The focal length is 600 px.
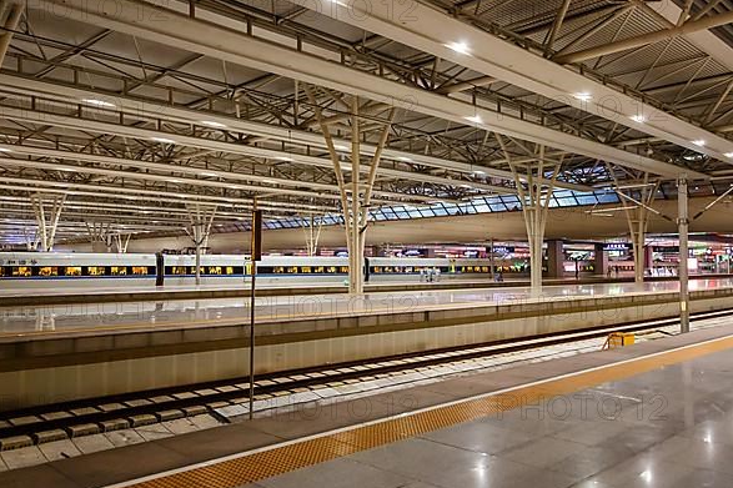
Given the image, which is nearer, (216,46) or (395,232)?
(216,46)

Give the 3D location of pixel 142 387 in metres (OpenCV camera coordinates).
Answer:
(-3.75, 2.41, 10.10)

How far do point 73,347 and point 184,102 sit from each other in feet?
34.2

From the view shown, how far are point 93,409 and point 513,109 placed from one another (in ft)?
45.1

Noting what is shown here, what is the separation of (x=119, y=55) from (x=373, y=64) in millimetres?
5987

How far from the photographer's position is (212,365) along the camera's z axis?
1115 centimetres

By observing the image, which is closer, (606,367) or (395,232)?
(606,367)

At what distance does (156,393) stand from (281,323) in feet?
9.84

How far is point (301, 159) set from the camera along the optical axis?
75.2ft

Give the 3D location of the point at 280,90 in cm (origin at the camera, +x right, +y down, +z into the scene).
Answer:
(-248, -443, 1731)

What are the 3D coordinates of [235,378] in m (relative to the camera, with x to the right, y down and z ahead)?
(-2.51, 2.58, 11.50)

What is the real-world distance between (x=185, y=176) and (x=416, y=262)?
19.4m

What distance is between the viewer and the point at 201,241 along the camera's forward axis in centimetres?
3852

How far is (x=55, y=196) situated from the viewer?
36.4 m

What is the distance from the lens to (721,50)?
35.7 feet

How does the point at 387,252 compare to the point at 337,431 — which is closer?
the point at 337,431

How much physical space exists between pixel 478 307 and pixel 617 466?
1233 centimetres

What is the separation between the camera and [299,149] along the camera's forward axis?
2613 centimetres

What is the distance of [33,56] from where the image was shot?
12610 millimetres

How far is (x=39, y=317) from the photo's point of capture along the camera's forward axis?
12.7 meters

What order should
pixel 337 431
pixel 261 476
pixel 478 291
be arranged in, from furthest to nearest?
pixel 478 291, pixel 337 431, pixel 261 476

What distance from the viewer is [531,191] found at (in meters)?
27.0

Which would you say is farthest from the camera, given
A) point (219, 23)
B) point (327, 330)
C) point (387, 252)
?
point (387, 252)
